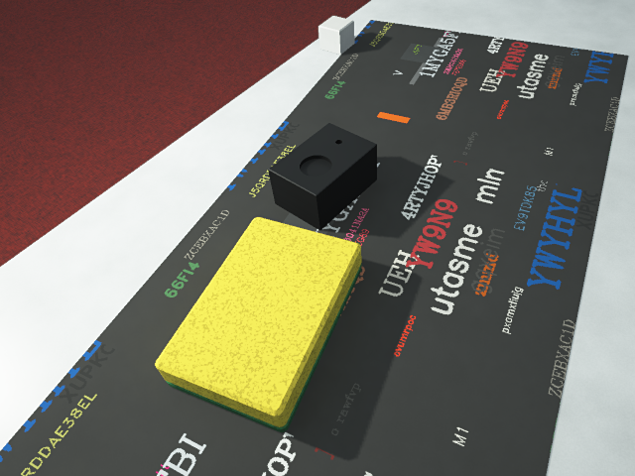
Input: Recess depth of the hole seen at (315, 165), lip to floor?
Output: 0.003 m
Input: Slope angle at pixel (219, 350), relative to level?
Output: 0 degrees
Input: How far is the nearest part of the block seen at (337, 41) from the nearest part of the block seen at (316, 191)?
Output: 0.156 m
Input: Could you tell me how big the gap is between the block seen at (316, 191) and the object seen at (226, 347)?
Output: 0.020 m
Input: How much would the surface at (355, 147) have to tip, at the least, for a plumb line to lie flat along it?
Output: 90 degrees
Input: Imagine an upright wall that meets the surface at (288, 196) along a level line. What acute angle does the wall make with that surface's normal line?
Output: 90 degrees
